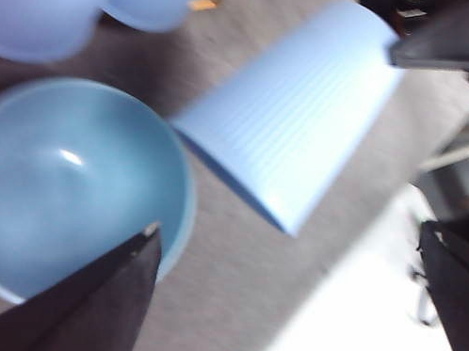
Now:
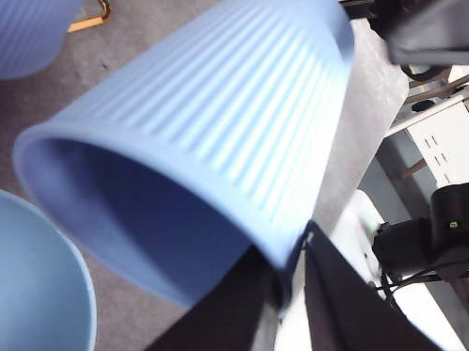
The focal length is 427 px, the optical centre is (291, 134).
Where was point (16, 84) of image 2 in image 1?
[150, 43]
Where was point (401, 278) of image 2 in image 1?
hidden
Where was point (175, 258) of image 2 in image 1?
hidden
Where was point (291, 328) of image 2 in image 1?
[336, 283]
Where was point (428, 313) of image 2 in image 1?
out of view
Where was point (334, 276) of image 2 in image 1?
on the gripper
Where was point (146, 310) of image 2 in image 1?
[223, 231]
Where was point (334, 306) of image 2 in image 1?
on the gripper
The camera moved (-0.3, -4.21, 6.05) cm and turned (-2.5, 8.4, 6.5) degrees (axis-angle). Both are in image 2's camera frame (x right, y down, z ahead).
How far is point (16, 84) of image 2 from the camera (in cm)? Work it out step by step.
Match in image 1: (150, 43)
Lens distortion: small
Corrected for the turn = (150, 43) rotated by (2.5, -8.4, -6.5) degrees = (63, 38)
Shift in x = 63 - 16 = 47 px
Pixels from centre = 63 - 291 = -228 px
Depth = (focal length * move right - pixels from centre * move ahead) / shift = (427 * (-0.3) - (-228) * 6.05) / 47 = (-128.1 - (-1379.4)) / 47 = 1251.3 / 47 = 26.6 cm
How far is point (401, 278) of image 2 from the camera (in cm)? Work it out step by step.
Match in image 1: hidden, so can't triangulate
Depth ≈ 54.2 cm
